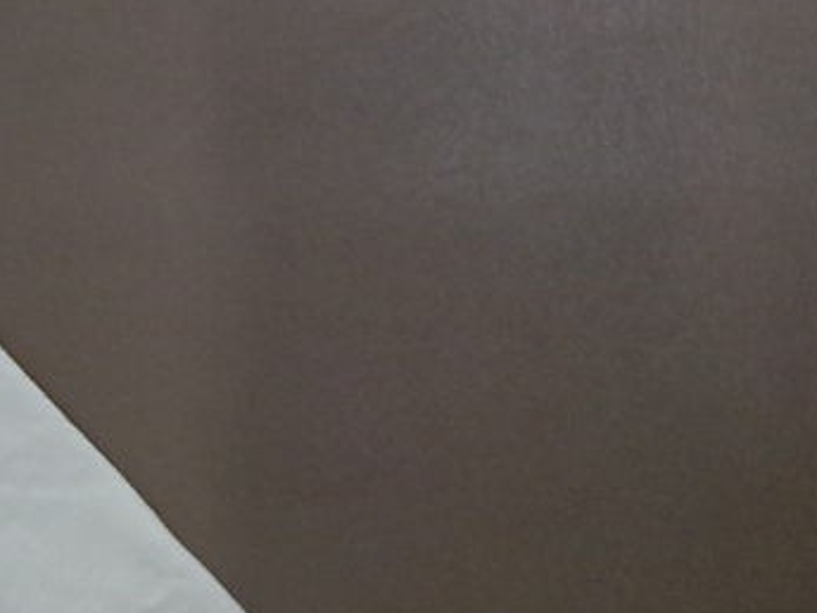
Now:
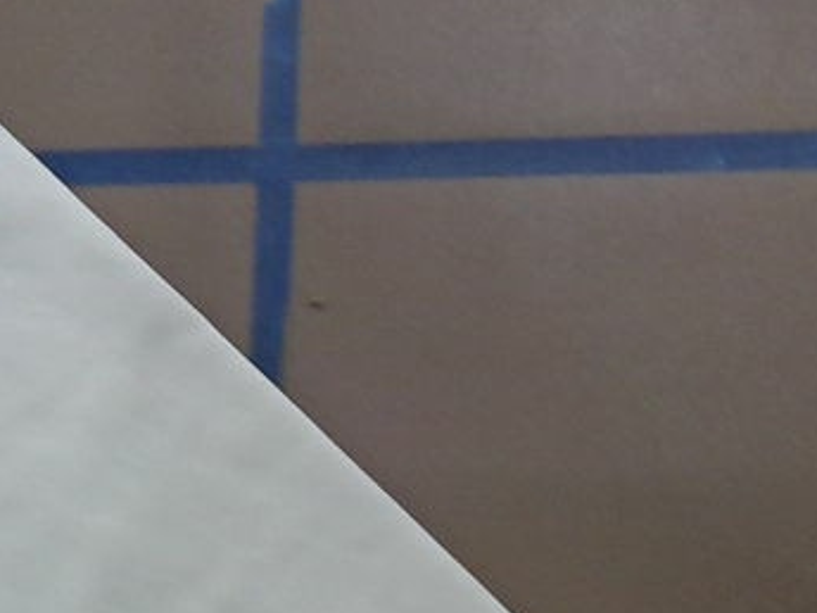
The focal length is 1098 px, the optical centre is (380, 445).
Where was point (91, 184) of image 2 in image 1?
out of view
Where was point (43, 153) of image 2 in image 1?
out of view
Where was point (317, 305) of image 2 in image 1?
out of view
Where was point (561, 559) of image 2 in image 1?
[99, 321]
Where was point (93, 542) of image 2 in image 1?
out of view
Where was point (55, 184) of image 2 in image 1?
out of view
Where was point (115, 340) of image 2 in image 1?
out of view
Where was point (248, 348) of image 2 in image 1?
out of view
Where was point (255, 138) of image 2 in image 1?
out of view
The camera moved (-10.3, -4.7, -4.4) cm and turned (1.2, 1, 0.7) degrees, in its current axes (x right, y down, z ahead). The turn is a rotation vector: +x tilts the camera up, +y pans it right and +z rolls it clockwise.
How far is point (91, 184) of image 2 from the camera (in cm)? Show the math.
Same point in image 1: out of view, so can't triangulate
Depth ≈ 29.1 cm
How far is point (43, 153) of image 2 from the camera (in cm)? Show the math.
Same point in image 1: out of view, so can't triangulate
Depth ≈ 29.4 cm
